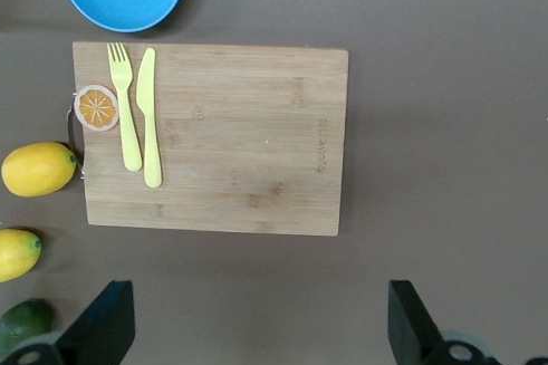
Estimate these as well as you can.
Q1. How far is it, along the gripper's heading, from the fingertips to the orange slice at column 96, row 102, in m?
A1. 0.374 meters

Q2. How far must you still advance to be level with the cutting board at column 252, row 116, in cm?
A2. 37.4 centimeters

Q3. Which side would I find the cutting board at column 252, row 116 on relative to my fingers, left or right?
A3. left

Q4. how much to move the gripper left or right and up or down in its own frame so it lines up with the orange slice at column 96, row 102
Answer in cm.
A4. left 22.9 centimeters, up 6.0 centimeters

